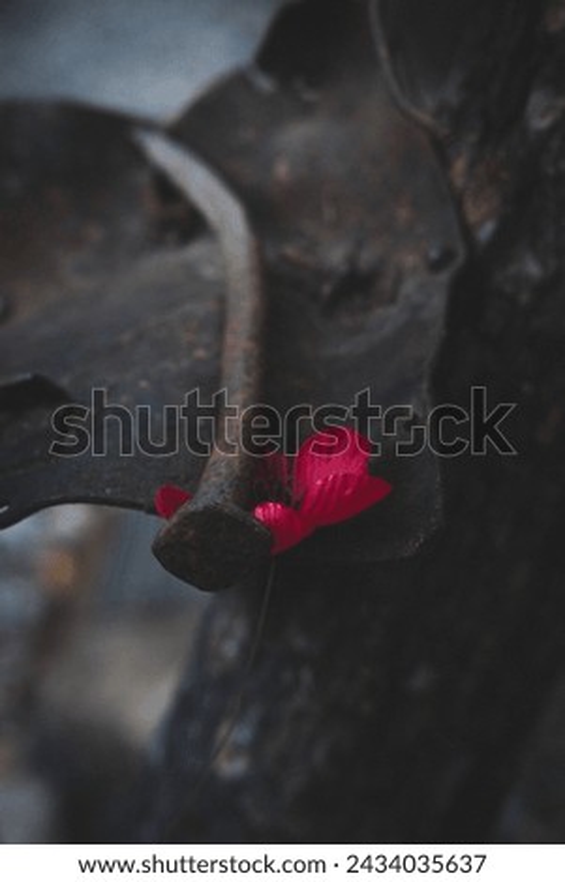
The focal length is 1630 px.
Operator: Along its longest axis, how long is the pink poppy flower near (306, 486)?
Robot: About 4 centimetres.
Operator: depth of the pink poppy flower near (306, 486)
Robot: 26 centimetres or so.
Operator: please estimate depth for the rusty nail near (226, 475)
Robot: I'd estimate 25 centimetres.
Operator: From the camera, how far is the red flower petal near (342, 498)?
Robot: Roughly 26 centimetres from the viewpoint.
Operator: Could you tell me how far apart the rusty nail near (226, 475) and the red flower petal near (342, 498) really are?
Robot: About 2 centimetres, straight-line.
